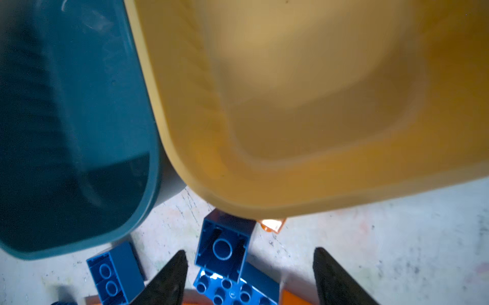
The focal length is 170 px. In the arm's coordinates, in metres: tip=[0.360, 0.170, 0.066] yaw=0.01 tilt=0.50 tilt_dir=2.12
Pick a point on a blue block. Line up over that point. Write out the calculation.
Blue block: pixel (222, 248)
Where the gripper would land: (253, 241)
Error right in the image ≈ -0.022 m
Error up in the image ≈ -0.007 m
Image right, in the arm's axes = (cos(yaw), sin(yaw)) = (cos(0.01), sin(0.01)) = (1.000, 0.010)
Image up, in the arm's axes = (-sin(yaw), cos(yaw)) = (-0.010, 1.000)
Move = error right × image right + error up × image up = -0.022 × (1.000, 0.010) + (-0.007) × (-0.010, 1.000) = (-0.022, -0.007) m
Target = tip + move = (0.360, 0.170) + (-0.022, -0.007) = (0.338, 0.163) m
Length of the move = √((-0.022)² + (-0.007)²) = 0.023 m
Lined up before moving (within 0.02 m)? 0.023 ≥ 0.02, so no
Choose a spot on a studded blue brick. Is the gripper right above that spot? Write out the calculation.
Studded blue brick: pixel (232, 290)
Where the gripper would land: (253, 241)
Error right in the image ≈ -0.020 m
Error up in the image ≈ -0.046 m
Image right, in the arm's axes = (cos(yaw), sin(yaw)) = (cos(0.01), sin(0.01)) = (1.000, 0.010)
Image up, in the arm's axes = (-sin(yaw), cos(yaw)) = (-0.010, 1.000)
Move = error right × image right + error up × image up = -0.020 × (1.000, 0.010) + (-0.046) × (-0.010, 1.000) = (-0.020, -0.046) m
Target = tip + move = (0.360, 0.170) + (-0.020, -0.046) = (0.340, 0.124) m
Length of the move = √((-0.020)² + (-0.046)²) = 0.050 m
Lined up (within 0.02 m)? 0.050 ≥ 0.02, so no
